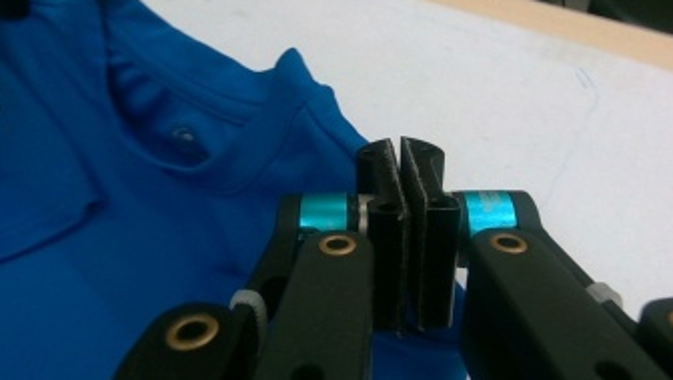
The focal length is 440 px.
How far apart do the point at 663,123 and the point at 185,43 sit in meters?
0.263

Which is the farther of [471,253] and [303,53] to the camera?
[303,53]

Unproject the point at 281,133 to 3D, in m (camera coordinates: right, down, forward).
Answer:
(-0.019, -0.019, 0.149)

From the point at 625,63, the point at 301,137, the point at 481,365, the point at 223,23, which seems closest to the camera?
the point at 481,365

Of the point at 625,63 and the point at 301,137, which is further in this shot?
the point at 625,63

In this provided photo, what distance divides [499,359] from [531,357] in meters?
0.011

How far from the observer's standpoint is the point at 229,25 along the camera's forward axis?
13.82 inches

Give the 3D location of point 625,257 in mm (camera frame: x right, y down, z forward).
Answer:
(133, 31, 194)

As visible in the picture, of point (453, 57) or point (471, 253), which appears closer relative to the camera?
point (471, 253)

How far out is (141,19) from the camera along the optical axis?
0.191 m

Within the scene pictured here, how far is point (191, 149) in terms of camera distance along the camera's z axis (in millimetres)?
180

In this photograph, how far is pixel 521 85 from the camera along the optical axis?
0.903 feet

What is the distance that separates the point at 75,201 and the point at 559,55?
0.312 meters

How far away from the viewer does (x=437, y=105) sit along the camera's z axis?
0.269 m

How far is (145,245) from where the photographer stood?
0.702 ft

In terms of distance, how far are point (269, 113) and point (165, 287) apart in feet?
0.334

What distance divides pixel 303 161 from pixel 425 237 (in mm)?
69

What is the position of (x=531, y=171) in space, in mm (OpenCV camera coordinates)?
(105, -10, 230)

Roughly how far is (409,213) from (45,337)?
0.605 ft

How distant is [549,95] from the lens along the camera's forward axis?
0.267 m

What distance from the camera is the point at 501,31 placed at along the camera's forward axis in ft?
1.032

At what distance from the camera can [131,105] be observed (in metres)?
0.189

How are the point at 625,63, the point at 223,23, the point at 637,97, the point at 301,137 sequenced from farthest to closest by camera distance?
the point at 223,23, the point at 625,63, the point at 637,97, the point at 301,137
